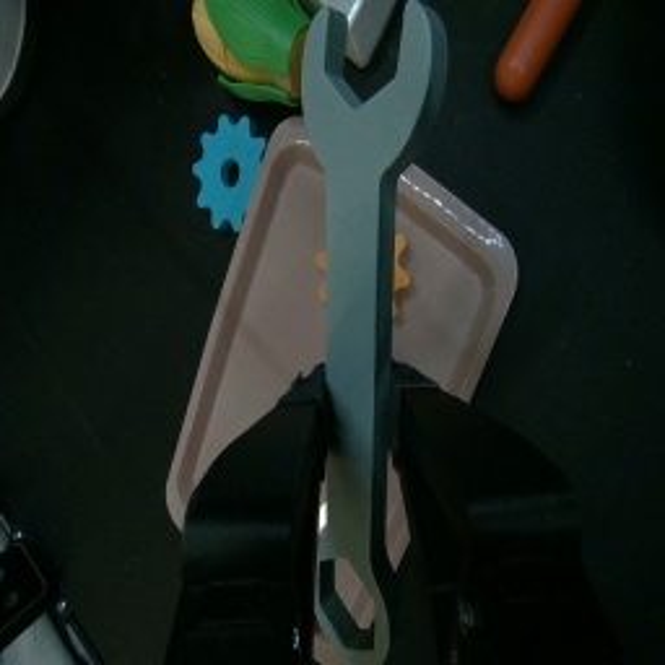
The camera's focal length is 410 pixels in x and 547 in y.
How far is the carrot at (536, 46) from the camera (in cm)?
17.7
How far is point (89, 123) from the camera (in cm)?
28.4
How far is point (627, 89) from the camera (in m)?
0.182
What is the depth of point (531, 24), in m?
0.182
